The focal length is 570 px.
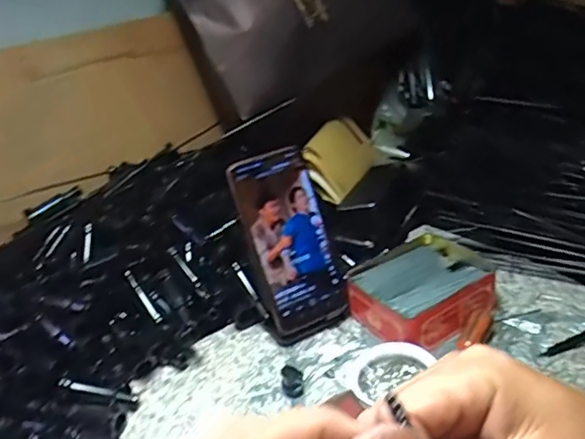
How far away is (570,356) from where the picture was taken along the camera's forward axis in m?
0.493

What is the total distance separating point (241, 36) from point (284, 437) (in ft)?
1.982

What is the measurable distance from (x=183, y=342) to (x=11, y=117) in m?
0.340

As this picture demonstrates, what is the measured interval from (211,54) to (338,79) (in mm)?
294

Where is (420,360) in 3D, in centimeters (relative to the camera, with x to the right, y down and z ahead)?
(11.1, 12.2, 49.2)

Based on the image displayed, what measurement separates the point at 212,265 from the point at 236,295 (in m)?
0.043

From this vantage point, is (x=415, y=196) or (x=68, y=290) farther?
(x=415, y=196)

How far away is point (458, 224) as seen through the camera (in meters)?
0.643

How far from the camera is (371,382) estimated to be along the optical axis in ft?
1.621

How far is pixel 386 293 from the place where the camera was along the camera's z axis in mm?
551

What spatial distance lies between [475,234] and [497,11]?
17.96 inches

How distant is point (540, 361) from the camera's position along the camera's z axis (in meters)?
0.498

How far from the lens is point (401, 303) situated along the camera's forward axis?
21.20 inches

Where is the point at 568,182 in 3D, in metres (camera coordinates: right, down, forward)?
(0.297, -0.040, 0.600)

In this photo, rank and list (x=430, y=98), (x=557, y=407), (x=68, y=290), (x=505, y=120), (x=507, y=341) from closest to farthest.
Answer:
1. (x=557, y=407)
2. (x=507, y=341)
3. (x=68, y=290)
4. (x=505, y=120)
5. (x=430, y=98)

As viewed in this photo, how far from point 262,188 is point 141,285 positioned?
165 mm

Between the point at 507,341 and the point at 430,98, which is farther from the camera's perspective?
the point at 430,98

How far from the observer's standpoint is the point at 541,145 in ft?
2.160

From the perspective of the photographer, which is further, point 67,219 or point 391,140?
point 391,140

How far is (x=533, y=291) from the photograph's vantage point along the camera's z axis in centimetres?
58.1

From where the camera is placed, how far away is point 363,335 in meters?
0.563

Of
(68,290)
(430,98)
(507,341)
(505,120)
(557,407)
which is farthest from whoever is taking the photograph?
(430,98)

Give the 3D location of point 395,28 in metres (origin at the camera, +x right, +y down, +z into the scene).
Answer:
(0.148, -0.274, 0.816)
